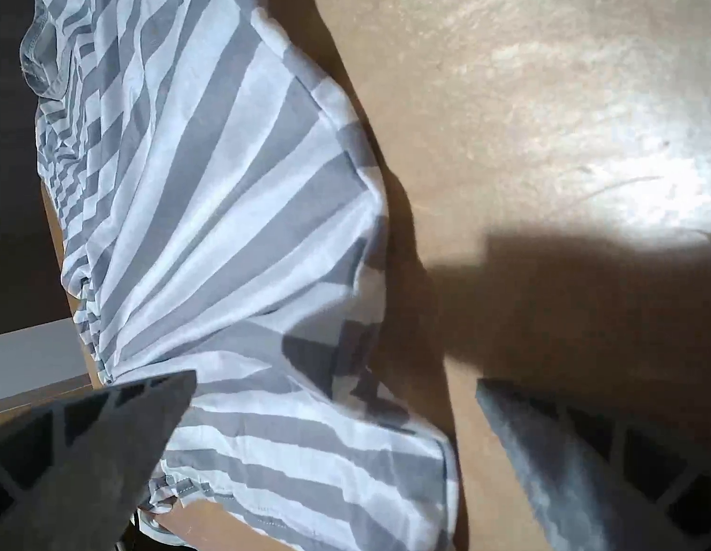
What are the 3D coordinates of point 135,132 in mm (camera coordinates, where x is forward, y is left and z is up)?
(273, 138, 89)

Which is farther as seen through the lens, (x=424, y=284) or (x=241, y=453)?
(x=241, y=453)

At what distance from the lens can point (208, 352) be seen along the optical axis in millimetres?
229

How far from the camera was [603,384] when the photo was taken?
0.097m

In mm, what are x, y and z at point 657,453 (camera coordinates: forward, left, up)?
(70, -49, -29)

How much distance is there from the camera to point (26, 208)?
6.118ft

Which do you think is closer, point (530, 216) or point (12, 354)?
point (530, 216)

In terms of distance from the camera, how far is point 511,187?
102 mm

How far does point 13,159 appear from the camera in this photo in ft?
4.938

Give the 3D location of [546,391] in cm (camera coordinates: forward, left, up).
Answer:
(10.6, -4.5, -2.7)

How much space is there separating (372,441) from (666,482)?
9.6 centimetres

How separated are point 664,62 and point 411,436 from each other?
11.0cm

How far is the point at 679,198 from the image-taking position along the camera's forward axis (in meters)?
0.077

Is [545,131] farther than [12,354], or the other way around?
[12,354]

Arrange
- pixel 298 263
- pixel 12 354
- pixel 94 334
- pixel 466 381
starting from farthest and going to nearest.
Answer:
pixel 12 354
pixel 94 334
pixel 298 263
pixel 466 381

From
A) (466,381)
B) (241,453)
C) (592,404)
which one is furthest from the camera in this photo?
(241,453)

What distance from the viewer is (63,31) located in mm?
343

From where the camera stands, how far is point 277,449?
213mm

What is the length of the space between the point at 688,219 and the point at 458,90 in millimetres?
57

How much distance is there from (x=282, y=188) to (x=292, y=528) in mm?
169

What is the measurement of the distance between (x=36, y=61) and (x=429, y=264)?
53.1 cm

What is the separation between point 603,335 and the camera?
0.309 ft

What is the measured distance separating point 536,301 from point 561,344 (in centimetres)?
1.1
